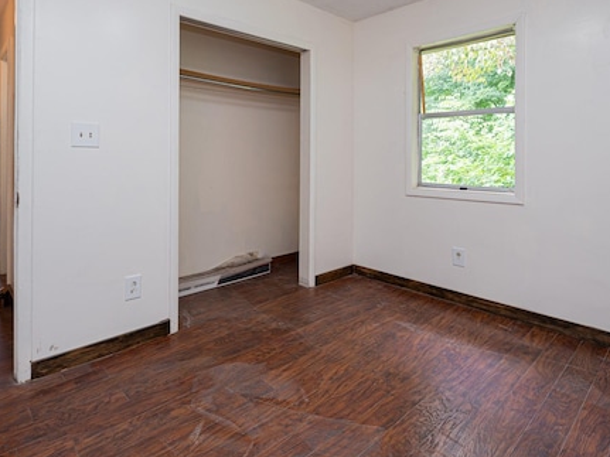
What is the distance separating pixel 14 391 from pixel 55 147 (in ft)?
4.13

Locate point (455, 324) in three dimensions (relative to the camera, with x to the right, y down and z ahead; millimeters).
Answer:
(1092, 685, 2759)

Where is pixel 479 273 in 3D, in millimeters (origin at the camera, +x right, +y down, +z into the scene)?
(1381, 350, 2965)

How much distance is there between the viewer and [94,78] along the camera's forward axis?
2341 mm

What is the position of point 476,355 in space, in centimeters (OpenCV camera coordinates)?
(104, 76, 232)

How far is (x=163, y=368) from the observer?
2.36 m

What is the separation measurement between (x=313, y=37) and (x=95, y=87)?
188cm

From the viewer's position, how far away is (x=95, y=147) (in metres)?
2.39

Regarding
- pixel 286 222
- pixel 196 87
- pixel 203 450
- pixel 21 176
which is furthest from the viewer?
pixel 286 222

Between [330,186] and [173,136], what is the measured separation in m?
1.54

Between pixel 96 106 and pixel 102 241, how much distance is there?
0.79 metres

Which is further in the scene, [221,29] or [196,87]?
[196,87]

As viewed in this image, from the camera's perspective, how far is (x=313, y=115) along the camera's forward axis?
137 inches

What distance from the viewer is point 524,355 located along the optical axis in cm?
228

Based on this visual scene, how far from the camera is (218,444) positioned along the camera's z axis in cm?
172

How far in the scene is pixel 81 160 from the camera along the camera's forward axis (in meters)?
2.36

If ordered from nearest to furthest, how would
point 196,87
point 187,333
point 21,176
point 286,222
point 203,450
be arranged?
1. point 203,450
2. point 21,176
3. point 187,333
4. point 196,87
5. point 286,222

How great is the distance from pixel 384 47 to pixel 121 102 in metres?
2.29

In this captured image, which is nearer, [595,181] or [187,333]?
[595,181]

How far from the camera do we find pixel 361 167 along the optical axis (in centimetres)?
382

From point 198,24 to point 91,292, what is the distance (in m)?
1.92

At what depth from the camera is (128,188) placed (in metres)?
2.53

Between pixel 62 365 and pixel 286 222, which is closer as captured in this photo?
pixel 62 365
